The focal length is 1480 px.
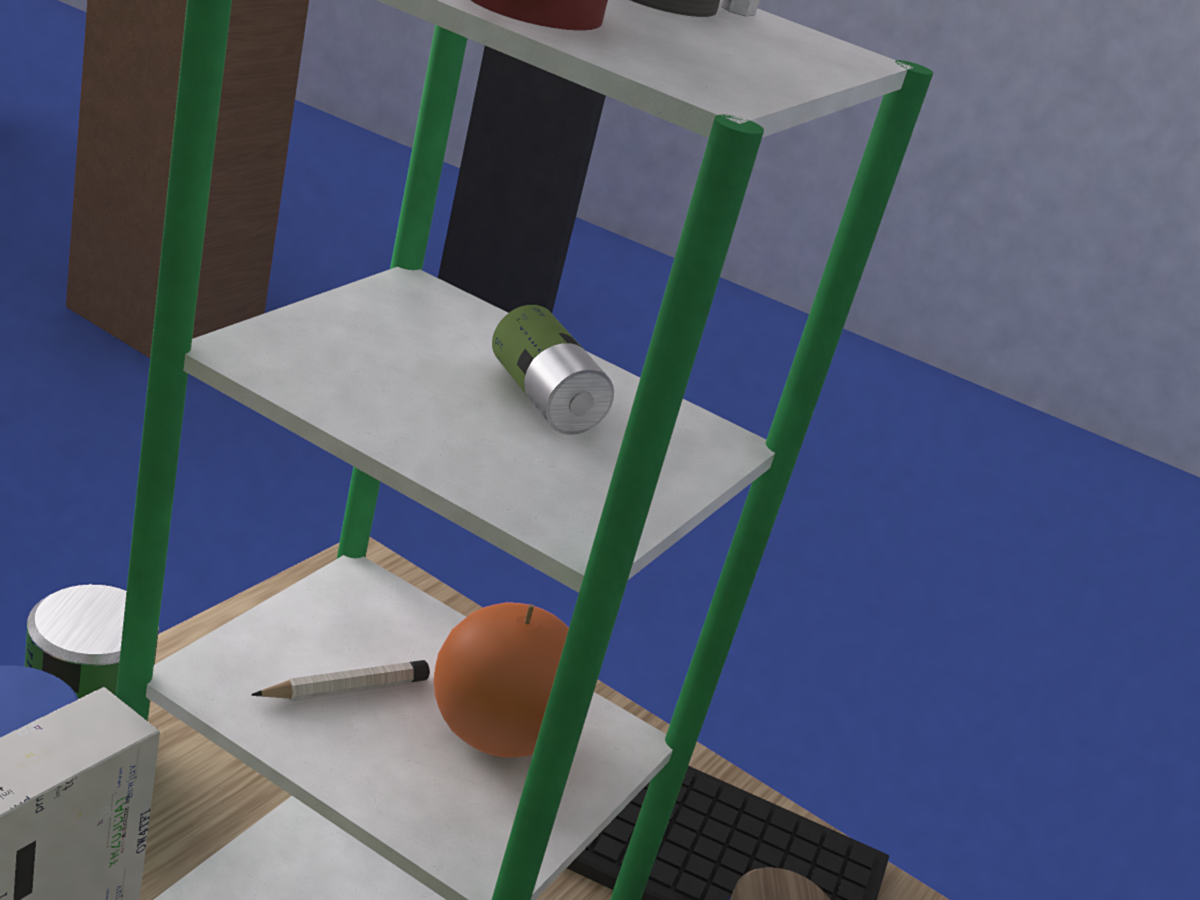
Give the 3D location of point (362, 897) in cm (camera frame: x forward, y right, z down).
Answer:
(87.7, -14.0, 26.4)

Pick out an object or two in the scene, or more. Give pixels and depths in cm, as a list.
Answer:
- pencil [348, 681]: 74.6 cm

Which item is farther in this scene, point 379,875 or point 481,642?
point 379,875

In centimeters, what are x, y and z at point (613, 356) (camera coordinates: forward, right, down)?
(343.1, 3.1, -21.6)

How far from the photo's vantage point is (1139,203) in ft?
11.405

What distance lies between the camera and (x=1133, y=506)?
3405 millimetres

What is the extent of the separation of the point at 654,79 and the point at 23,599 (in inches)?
77.41

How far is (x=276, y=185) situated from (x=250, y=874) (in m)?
2.227

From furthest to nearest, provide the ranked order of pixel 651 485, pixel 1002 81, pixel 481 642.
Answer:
1. pixel 1002 81
2. pixel 481 642
3. pixel 651 485

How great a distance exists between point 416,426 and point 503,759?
0.198 meters

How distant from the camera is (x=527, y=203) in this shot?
3114 millimetres

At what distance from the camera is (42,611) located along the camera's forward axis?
87.2 cm

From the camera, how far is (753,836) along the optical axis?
0.991 m

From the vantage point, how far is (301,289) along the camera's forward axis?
10.965 feet

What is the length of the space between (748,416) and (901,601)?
678 mm

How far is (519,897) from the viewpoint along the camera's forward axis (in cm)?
62.7

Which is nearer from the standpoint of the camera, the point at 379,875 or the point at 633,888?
the point at 633,888

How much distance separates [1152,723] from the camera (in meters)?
2.654
